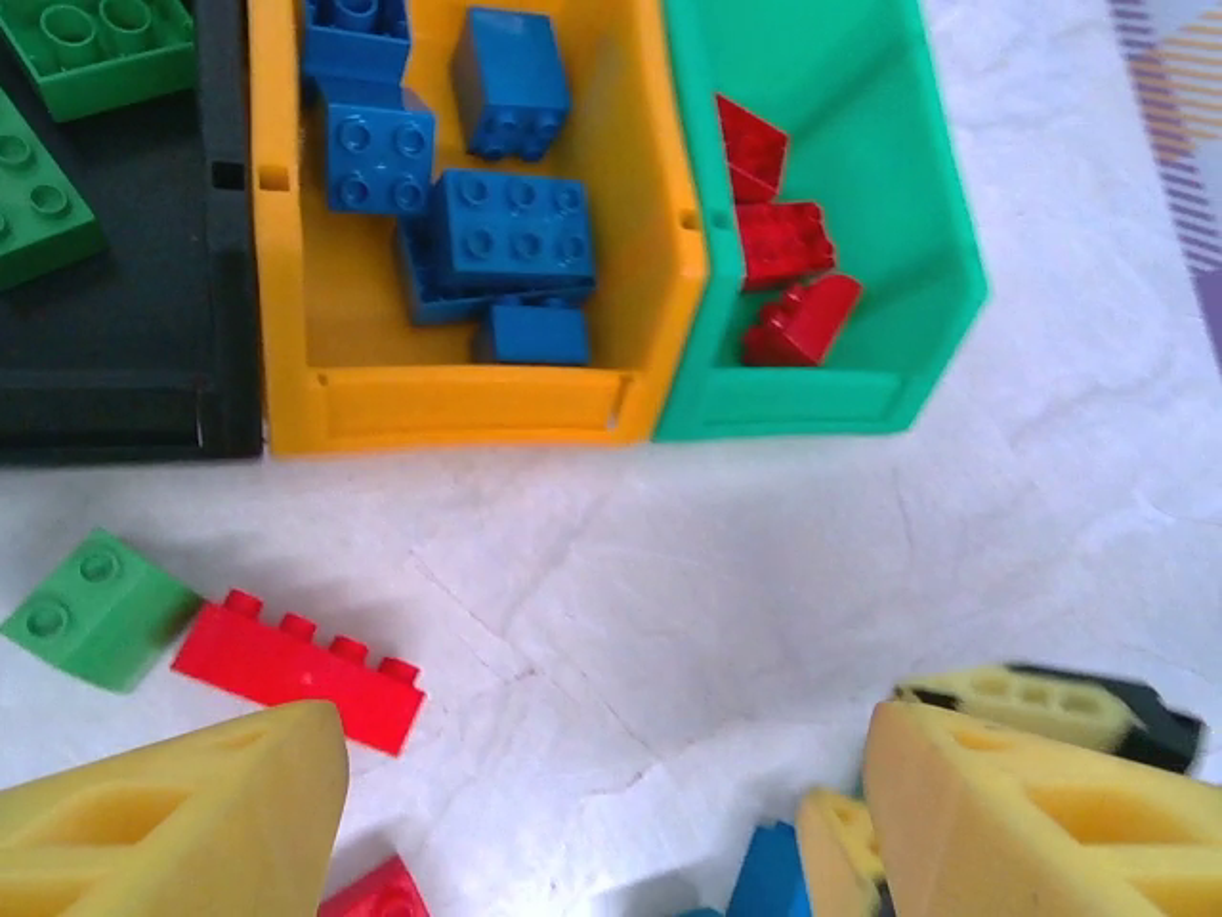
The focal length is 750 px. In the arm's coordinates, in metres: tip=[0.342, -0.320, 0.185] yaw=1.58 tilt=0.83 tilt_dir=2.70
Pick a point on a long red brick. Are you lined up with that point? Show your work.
Long red brick: at (300, 669)
Spot straight below the gripper: (401, 704)
Gap right in the image ≈ -0.027 m
Gap up in the image ≈ 0.009 m
Image right, in the arm's axes = (cos(yaw), sin(yaw)) = (cos(1.58), sin(1.58)) = (-0.009, 1.000)
Image up, in the arm's axes = (-sin(yaw), cos(yaw)) = (-1.000, -0.009)
Move = gap right × image right + gap up × image up = -0.027 × (-0.009, 1.000) + 0.009 × (-1.000, -0.009) = (-0.009, -0.027) m
Target = tip + move = (0.342, -0.320) + (-0.009, -0.027) = (0.333, -0.347) m
Distance to move = √((-0.009)² + (-0.027)²) = 0.028 m
Lined up (within 0.02 m)? 0.028 ≥ 0.02, so no
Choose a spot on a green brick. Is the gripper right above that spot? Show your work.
Green brick: at (94, 606)
Spot straight below the gripper: (401, 704)
Gap right in the image ≈ -0.077 m
Gap up in the image ≈ 0.025 m
Image right, in the arm's axes = (cos(yaw), sin(yaw)) = (cos(1.58), sin(1.58)) = (-0.009, 1.000)
Image up, in the arm's axes = (-sin(yaw), cos(yaw)) = (-1.000, -0.009)
Move = gap right × image right + gap up × image up = -0.077 × (-0.009, 1.000) + 0.025 × (-1.000, -0.009) = (-0.024, -0.077) m
Target = tip + move = (0.342, -0.320) + (-0.024, -0.077) = (0.318, -0.397) m
Distance to move = √((-0.024)² + (-0.077)²) = 0.081 m
Lined up (within 0.02 m)? 0.081 ≥ 0.02, so no
